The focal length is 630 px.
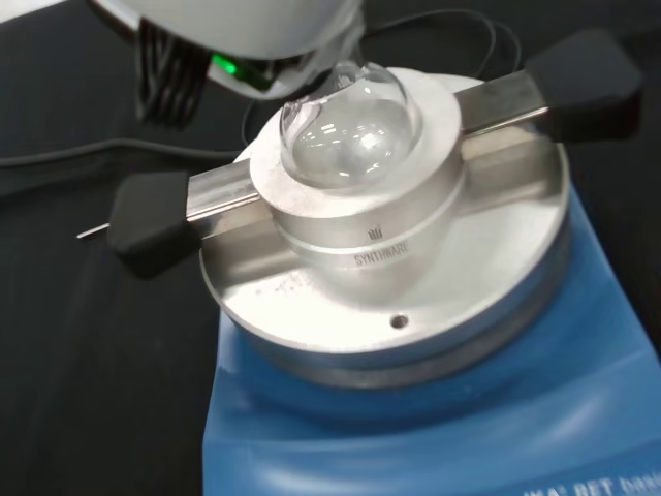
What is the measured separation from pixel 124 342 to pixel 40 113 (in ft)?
0.952

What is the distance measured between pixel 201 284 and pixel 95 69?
12.09 inches

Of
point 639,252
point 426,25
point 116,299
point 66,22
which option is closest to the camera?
point 639,252

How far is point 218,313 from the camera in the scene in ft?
1.140

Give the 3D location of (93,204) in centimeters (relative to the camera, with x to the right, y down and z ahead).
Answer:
(-16.7, -3.1, 44.1)

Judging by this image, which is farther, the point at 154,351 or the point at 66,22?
the point at 66,22

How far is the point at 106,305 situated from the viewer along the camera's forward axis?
1.228 feet

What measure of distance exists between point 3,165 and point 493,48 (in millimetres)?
379

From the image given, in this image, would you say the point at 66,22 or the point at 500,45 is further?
the point at 66,22

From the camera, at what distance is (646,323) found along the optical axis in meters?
0.280

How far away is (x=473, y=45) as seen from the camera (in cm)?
44.6

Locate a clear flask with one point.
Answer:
(352, 128)

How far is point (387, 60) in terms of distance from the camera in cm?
46.2

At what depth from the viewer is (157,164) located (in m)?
0.452

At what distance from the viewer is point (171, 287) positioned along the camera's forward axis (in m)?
0.370

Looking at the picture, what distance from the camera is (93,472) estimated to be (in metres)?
0.304

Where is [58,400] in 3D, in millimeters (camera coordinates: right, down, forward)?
(-146, 80, 338)

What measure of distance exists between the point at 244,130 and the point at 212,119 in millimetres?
36
